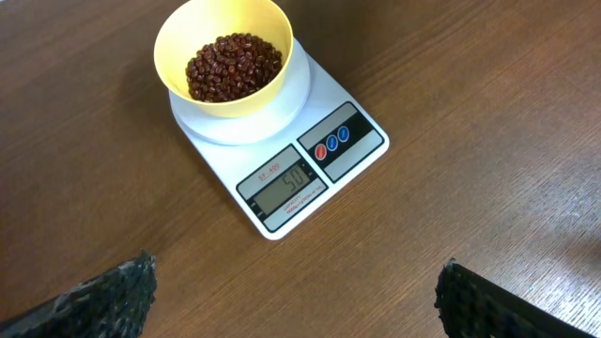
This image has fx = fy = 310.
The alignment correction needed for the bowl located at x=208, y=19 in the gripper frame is 9 centimetres to the left and 7 centimetres up.
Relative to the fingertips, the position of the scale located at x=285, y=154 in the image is higher.
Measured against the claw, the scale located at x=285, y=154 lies left.
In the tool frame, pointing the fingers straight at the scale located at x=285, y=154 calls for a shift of 2 centimetres to the left and 4 centimetres down.
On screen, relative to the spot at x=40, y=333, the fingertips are higher.
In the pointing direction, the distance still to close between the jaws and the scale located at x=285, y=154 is 20 centimetres.
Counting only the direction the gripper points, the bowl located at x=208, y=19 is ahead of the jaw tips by 25 centimetres.
